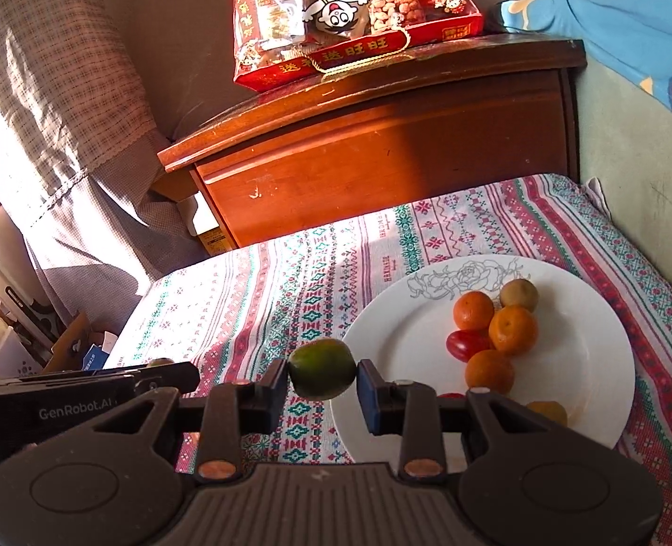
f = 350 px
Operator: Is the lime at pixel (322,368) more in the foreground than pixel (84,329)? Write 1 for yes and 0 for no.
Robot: 1
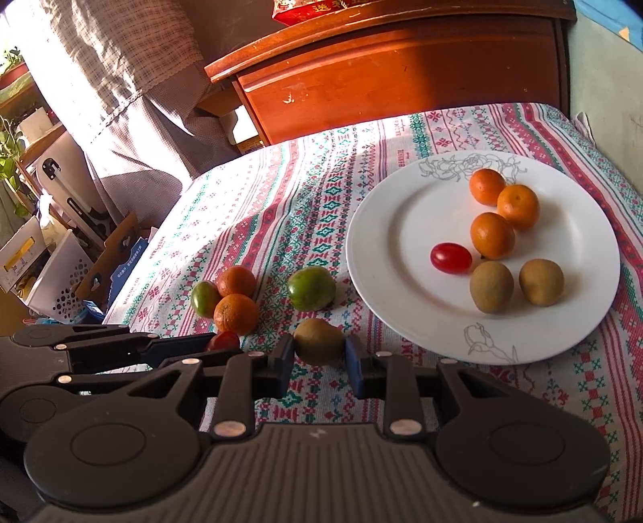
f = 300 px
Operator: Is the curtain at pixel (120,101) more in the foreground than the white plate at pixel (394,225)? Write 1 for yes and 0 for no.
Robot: 0
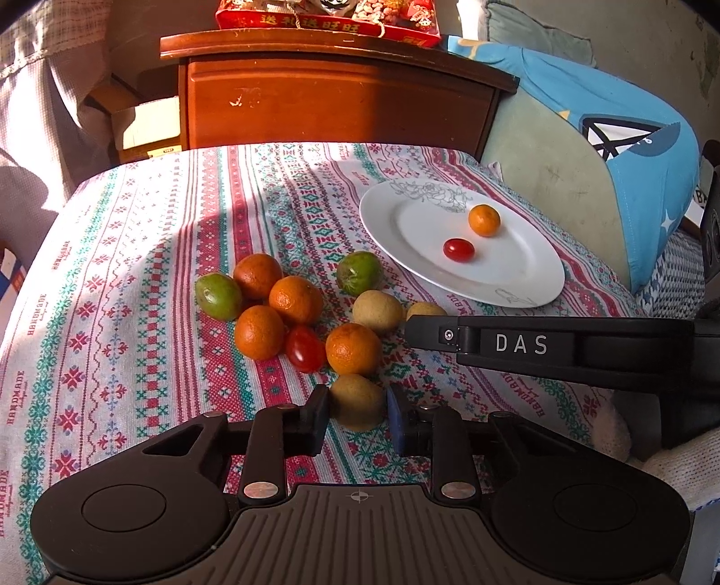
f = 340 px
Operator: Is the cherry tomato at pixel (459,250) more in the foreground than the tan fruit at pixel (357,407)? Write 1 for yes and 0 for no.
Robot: 0
